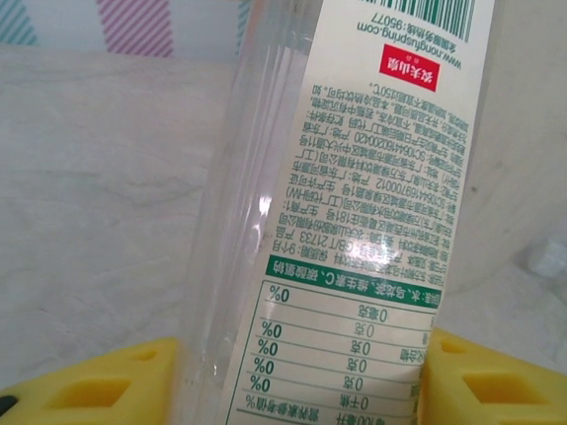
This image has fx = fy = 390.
What's the distance from my viewpoint to the spot at pixel (277, 402)? Give it in cm. Reply in plain English. In camera coordinates, the spot at pixel (277, 402) has a depth of 6.7 cm.
Give the depth of the spot at pixel (360, 286) relative to the camera. Give it in cm. Reply in plain English. The distance from the camera to the spot at pixel (360, 286) comes out to 6.9 cm.
Depth-wise, how much farther is the spot at pixel (510, 209) than the spot at pixel (527, 77)? Give it in cm. Reply in plain English. In this image, the spot at pixel (510, 209) is behind the spot at pixel (527, 77) by roughly 6.6 cm.
how far is the spot at pixel (277, 402) from the spot at pixel (527, 77) in real life
Give it in cm. Reply in plain English. Between the spot at pixel (527, 77) and the spot at pixel (277, 402), the distance is 16.9 cm.
The spot at pixel (499, 67) closer than the spot at pixel (173, 51)? yes
How far back from the lens is the spot at pixel (491, 84)? Give it in cm. Reply in plain English. The depth of the spot at pixel (491, 84) is 17.1 cm.
If I drew a straight line from the spot at pixel (360, 286) to the spot at pixel (173, 51), how long would it be? Give it in cm. Reply in plain English. Measured in 3D, the distance from the spot at pixel (360, 286) to the spot at pixel (173, 51) is 53.6 cm.
